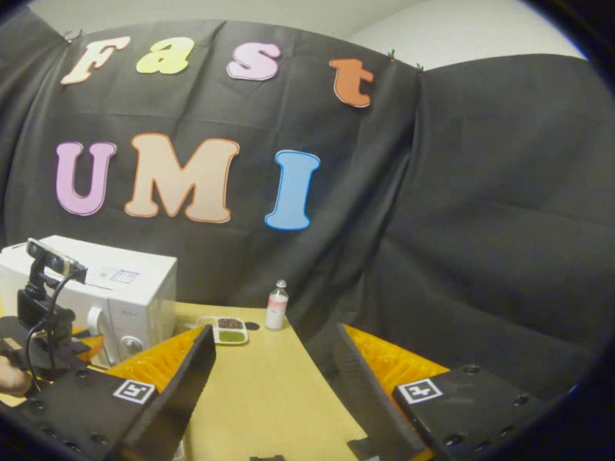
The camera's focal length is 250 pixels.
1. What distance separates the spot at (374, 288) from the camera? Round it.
about 99 centimetres
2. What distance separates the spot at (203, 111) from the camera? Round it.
about 73 centimetres
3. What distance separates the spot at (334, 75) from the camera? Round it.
about 83 centimetres
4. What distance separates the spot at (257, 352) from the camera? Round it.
about 63 centimetres
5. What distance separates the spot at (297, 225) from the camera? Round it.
about 90 centimetres
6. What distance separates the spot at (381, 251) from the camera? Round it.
about 98 centimetres
